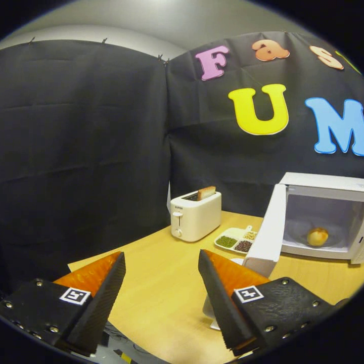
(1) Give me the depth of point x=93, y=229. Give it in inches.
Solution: I'd say 27 inches.
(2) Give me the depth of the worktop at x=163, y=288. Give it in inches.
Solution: I'd say 12 inches.
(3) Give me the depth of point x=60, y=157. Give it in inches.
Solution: I'd say 22 inches.
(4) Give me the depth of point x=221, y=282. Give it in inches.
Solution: I'd say 3 inches.
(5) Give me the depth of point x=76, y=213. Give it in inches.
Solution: I'd say 24 inches.
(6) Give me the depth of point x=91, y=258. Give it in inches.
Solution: I'd say 16 inches.
